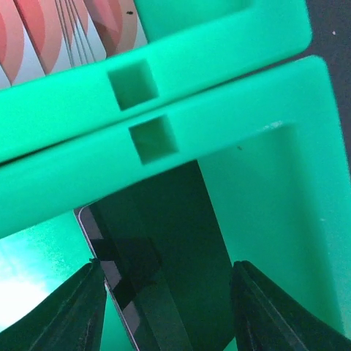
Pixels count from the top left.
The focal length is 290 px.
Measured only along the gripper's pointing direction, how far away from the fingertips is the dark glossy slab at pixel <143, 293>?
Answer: about 0.5 in
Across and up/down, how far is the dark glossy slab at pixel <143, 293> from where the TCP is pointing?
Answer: left: 0.4 in / down: 0.9 in
